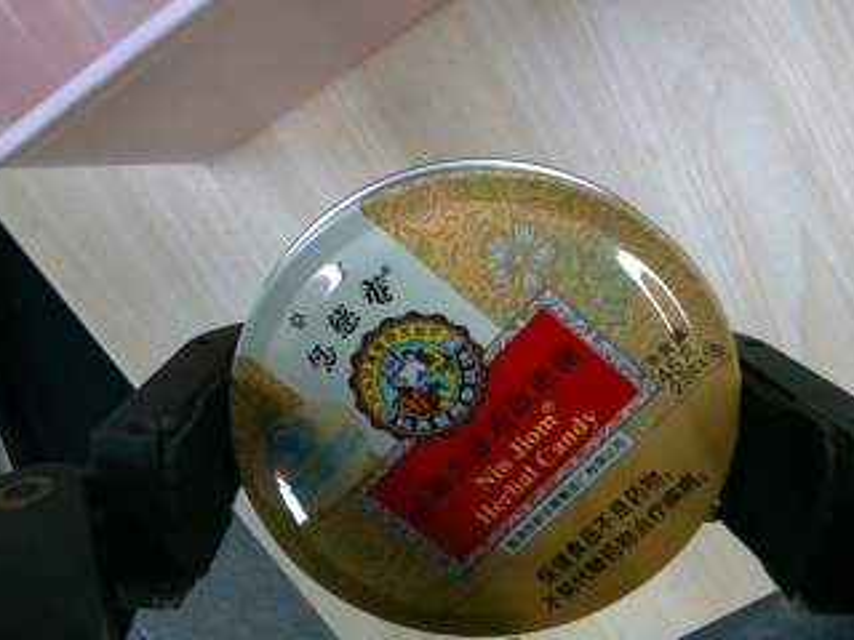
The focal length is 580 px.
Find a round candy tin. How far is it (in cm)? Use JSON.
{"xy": [484, 372], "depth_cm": 6.8}
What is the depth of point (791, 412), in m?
0.066
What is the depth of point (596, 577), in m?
0.075
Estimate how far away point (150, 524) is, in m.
0.064
